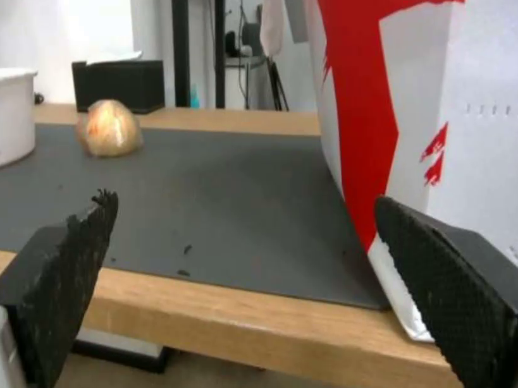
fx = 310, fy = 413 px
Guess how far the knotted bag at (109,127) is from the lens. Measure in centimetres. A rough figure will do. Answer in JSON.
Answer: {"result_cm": 45}
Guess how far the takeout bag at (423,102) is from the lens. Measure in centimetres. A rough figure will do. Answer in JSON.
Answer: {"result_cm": 16}
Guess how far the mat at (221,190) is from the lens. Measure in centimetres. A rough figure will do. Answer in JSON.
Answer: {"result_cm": 37}
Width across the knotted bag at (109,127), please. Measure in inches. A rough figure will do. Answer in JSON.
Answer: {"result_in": 4}
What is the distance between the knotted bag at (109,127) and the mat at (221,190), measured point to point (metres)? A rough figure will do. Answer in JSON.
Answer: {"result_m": 0.19}
